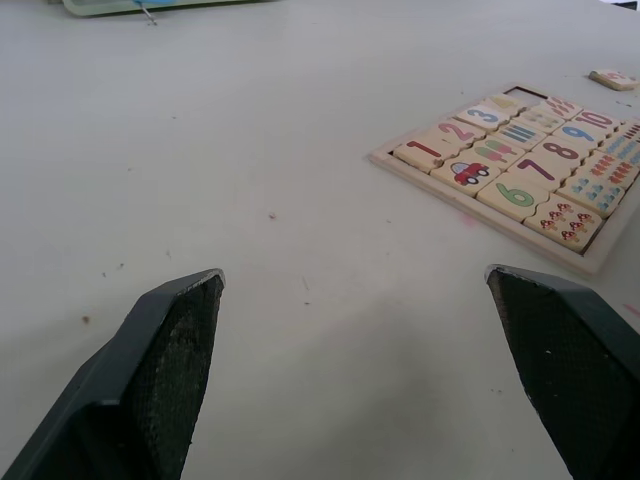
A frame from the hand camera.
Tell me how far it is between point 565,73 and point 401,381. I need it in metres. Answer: It comes to 0.385 metres.
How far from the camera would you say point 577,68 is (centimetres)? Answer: Somewhere near 38.7 centimetres.
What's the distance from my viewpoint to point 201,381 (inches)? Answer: About 3.3 inches from the camera.
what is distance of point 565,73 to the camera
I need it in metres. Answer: Somewhere near 0.374 metres.
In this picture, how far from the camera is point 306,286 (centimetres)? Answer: Around 15.2 centimetres.
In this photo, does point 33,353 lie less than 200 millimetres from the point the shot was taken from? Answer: Yep.
